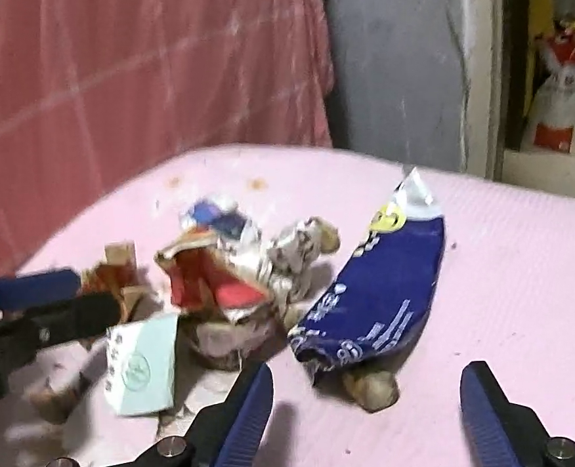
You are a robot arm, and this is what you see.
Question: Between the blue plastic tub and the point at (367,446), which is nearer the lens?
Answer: Not in the image.

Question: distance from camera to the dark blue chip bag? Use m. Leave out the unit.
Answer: 0.163

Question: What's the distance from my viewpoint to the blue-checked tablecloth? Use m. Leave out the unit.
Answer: Not found.

